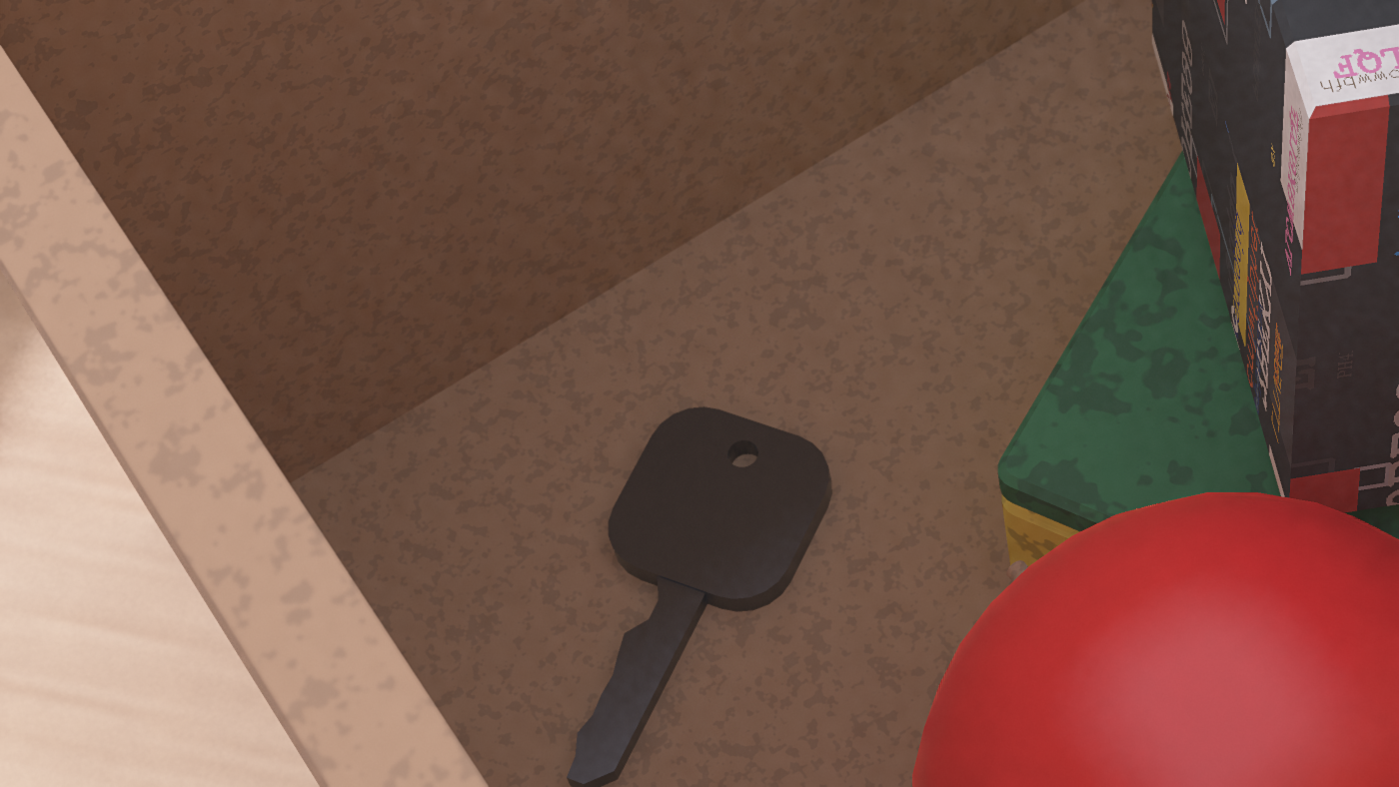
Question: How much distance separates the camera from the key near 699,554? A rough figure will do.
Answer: 16 in

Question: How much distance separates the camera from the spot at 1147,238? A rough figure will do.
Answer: 15 in

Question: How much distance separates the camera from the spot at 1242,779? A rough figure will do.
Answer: 12 in

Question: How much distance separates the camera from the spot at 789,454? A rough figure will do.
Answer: 16 in

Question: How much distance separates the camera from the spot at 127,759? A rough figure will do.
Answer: 16 in

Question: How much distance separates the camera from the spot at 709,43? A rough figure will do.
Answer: 16 in

